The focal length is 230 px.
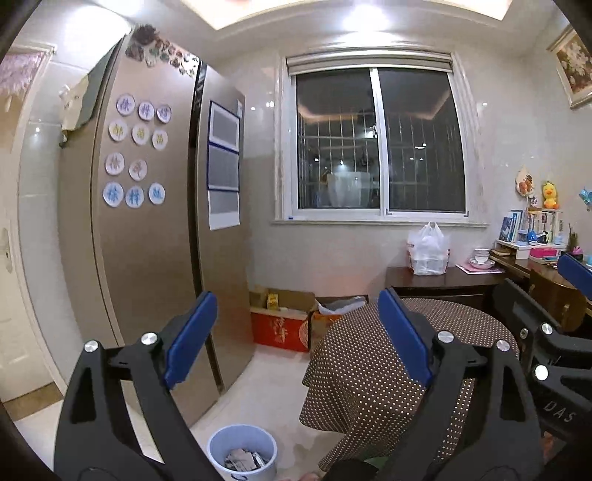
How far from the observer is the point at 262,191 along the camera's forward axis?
5.569 feet

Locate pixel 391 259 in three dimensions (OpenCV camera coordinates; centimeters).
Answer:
(63.2, 20.7, 145.1)

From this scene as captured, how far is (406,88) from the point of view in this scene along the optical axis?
1.38m

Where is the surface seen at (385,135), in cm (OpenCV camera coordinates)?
(63.5, -68.3, 147.8)

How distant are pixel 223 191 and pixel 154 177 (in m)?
0.45

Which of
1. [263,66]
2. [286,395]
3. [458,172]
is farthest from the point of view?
[263,66]

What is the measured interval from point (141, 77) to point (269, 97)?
1.26 m

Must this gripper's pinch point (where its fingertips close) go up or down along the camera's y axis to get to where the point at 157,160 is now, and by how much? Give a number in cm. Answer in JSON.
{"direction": "up", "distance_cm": 27.8}

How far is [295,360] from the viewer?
1.39m

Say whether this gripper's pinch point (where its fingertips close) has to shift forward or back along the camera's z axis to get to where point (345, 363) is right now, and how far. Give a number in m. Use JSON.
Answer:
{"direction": "forward", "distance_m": 0.310}

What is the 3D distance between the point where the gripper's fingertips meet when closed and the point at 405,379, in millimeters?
413

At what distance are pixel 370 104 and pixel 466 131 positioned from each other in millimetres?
772

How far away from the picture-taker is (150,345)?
66 mm

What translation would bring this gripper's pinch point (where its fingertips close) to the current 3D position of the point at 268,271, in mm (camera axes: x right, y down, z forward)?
(-231, 288, 1611)

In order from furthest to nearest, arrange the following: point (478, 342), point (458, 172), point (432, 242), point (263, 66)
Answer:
point (263, 66), point (458, 172), point (432, 242), point (478, 342)

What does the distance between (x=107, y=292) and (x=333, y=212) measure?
147.5 centimetres

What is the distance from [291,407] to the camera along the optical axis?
3.095 feet

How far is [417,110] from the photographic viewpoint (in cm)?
138.5

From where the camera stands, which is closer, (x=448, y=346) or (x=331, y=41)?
(x=448, y=346)

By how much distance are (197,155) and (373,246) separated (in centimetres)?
120.0

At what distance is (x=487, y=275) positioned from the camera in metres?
1.03

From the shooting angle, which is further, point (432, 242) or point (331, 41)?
point (331, 41)

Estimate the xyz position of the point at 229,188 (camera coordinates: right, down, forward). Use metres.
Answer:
(-0.358, -0.215, 1.156)

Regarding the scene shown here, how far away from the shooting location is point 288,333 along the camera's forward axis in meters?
1.49

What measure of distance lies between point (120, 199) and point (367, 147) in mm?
1560

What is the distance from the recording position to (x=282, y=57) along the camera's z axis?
5.019ft

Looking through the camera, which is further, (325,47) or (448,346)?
(325,47)
